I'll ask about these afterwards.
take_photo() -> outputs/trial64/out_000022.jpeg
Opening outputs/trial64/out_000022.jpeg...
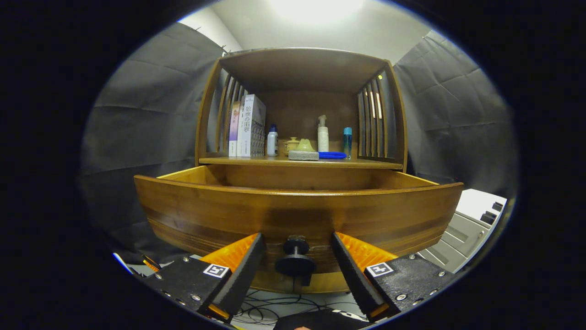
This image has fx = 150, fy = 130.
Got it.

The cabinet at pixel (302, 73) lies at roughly 0.457 metres from the camera.
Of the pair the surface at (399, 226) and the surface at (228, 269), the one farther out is the surface at (399, 226).
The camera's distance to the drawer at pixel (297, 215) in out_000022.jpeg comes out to 0.142 metres.
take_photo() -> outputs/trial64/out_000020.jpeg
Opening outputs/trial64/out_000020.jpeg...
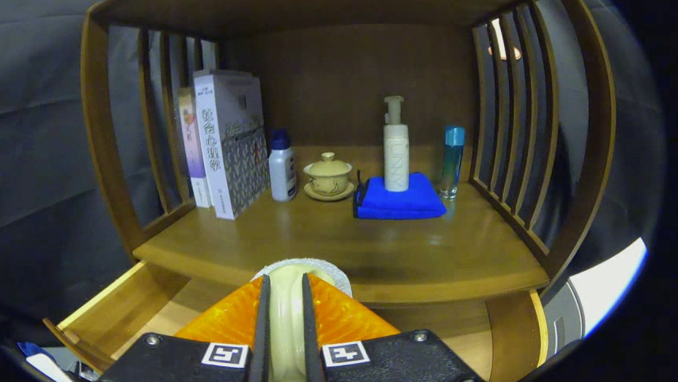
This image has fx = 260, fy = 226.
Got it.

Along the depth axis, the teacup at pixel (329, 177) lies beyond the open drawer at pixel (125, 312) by 0.204 metres.
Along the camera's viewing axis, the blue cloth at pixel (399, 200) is 0.407 metres out.
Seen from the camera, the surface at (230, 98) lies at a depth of 0.341 metres.
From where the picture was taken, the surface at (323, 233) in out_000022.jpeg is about 0.145 metres away.
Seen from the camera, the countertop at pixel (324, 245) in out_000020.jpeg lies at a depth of 0.327 metres.
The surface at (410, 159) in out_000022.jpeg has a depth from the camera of 0.986 metres.
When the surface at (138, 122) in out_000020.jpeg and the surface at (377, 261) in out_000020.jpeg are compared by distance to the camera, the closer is the surface at (377, 261) in out_000020.jpeg.
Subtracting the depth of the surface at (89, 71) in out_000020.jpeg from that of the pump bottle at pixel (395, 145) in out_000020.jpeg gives 0.275 metres.
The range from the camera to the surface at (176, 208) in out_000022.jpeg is 0.143 metres.
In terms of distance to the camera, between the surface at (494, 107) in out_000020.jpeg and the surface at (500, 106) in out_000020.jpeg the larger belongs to the surface at (494, 107) in out_000020.jpeg.
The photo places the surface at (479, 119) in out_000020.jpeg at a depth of 0.449 metres.
